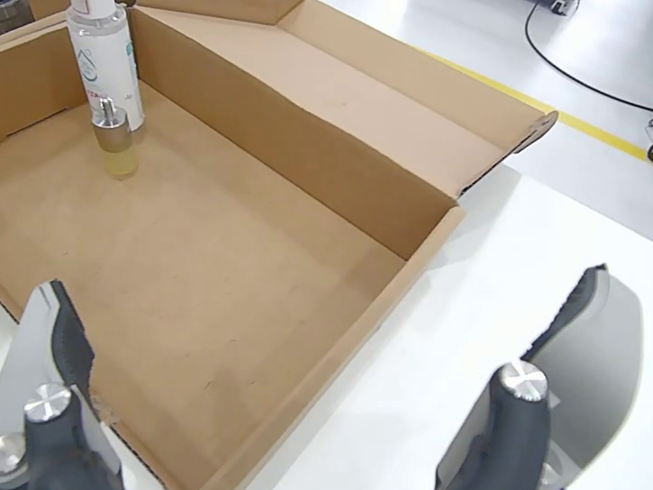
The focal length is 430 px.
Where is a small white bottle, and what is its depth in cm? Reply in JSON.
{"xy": [97, 22], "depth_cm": 28.2}
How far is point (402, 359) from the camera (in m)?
0.274
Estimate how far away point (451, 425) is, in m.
0.253
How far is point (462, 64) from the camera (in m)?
1.847
